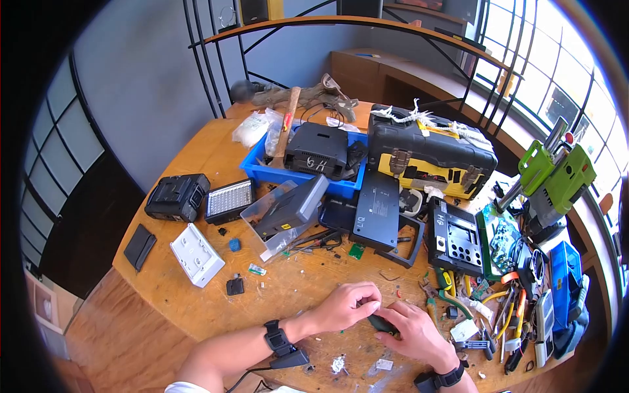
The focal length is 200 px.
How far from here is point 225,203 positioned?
46.5 cm

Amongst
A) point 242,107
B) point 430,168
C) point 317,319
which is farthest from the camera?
point 242,107

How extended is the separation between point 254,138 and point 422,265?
64.4 cm

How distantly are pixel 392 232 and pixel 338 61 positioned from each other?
1647 millimetres

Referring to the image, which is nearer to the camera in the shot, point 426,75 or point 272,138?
point 272,138

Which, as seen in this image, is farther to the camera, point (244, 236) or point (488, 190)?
point (488, 190)

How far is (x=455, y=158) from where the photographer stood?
0.404m

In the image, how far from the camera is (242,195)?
477 mm

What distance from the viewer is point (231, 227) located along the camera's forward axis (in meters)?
0.473

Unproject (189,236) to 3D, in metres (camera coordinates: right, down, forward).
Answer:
(-0.334, 0.043, 0.406)

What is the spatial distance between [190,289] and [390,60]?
1819mm

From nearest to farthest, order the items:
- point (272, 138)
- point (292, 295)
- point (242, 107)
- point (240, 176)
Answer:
point (292, 295) → point (272, 138) → point (240, 176) → point (242, 107)

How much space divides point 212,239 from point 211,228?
32 mm

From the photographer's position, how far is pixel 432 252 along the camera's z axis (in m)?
0.379

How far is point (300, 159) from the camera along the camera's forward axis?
41.3 cm

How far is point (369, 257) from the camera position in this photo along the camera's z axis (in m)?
0.432

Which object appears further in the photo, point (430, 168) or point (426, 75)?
point (426, 75)

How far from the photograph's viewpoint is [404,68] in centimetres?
107.9

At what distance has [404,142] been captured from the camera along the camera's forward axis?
0.406 meters

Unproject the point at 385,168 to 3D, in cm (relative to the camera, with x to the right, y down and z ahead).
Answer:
(14.2, -12.3, 47.1)

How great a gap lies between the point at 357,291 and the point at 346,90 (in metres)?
1.716

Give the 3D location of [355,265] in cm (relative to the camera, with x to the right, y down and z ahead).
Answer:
(5.9, 10.0, 42.4)

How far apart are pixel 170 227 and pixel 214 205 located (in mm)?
211
